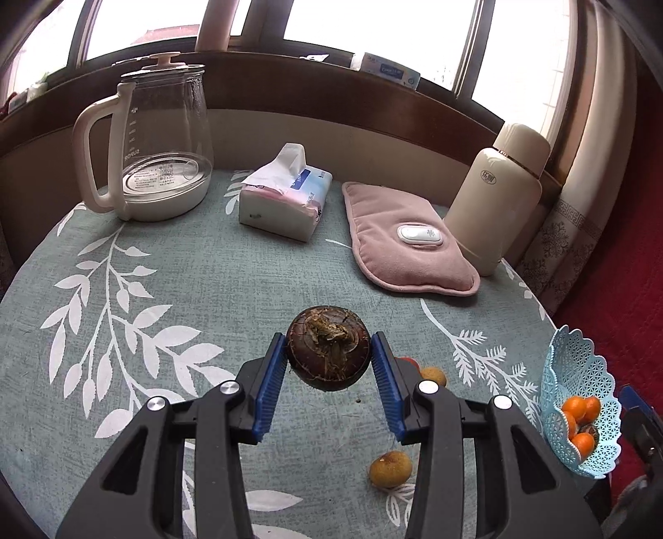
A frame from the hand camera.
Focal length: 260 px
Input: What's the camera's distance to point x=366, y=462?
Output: About 13.8 cm
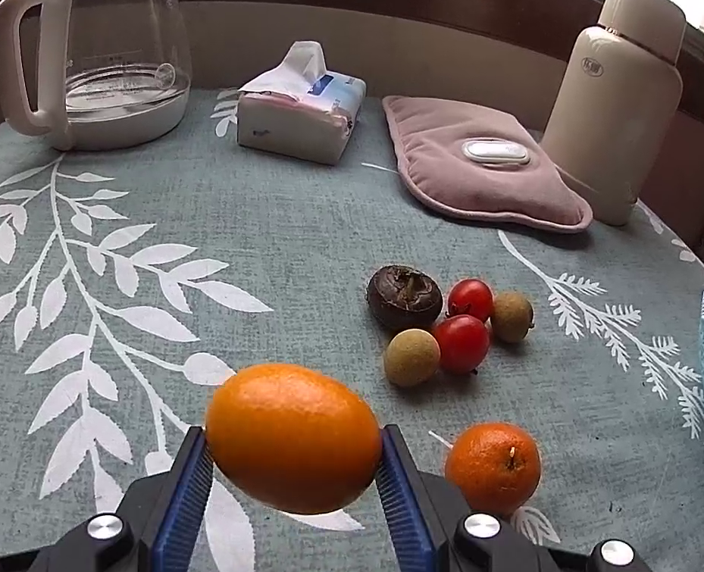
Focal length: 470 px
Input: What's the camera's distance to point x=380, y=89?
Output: About 59.5 cm
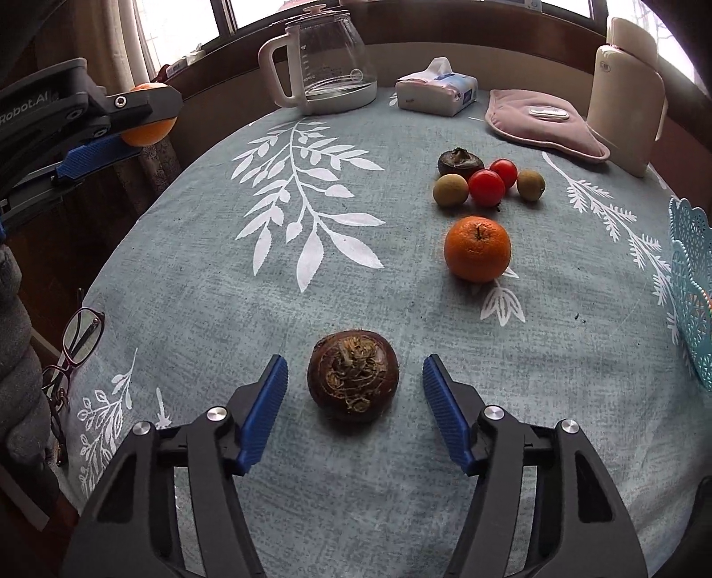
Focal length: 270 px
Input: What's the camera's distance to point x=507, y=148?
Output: About 23.8 cm
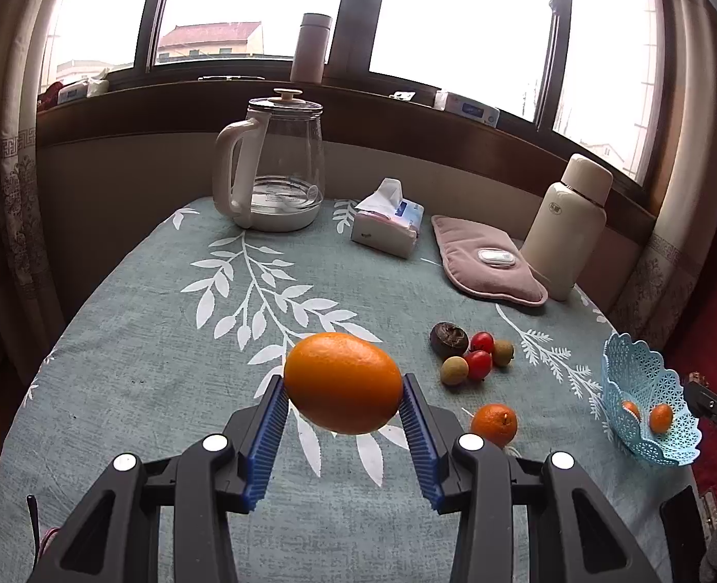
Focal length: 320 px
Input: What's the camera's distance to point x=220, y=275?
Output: About 33.1 cm
